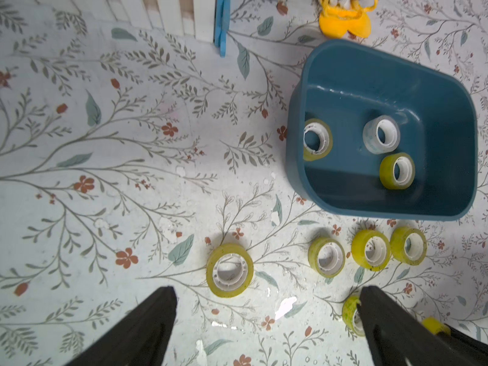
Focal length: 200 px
Operator: To tow the dark teal storage box at (357, 84) closer to the centre of the photo, which side of it should the rope be tied to, right or left?
A: left B: right
Robot: A
Operator: In an image editor, if I drag the gripper horizontally until it overlaps the yellow roll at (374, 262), which direction, left or right, do I drag?
A: left B: right
Robot: B
Operator: Was the camera aimed too far left to have the yellow roll centred?
A: yes B: no
Robot: A
